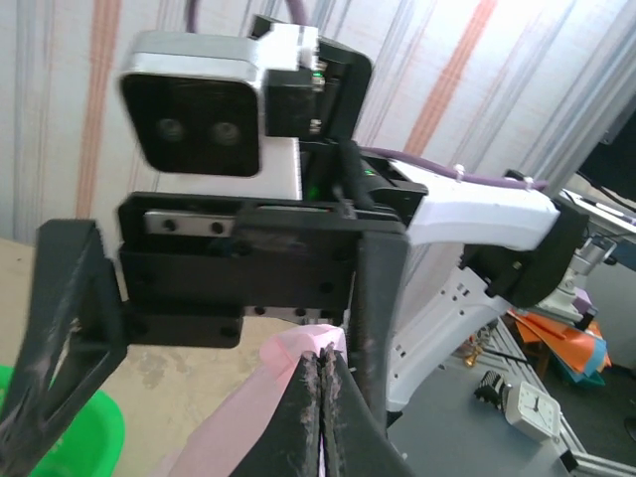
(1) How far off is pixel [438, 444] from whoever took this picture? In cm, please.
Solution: About 64.4 cm.
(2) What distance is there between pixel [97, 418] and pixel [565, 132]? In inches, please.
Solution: About 31.6 in.
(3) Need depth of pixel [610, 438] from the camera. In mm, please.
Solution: About 1955 mm.
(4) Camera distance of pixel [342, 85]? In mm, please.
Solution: About 217 mm.
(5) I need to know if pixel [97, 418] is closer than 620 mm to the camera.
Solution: Yes.
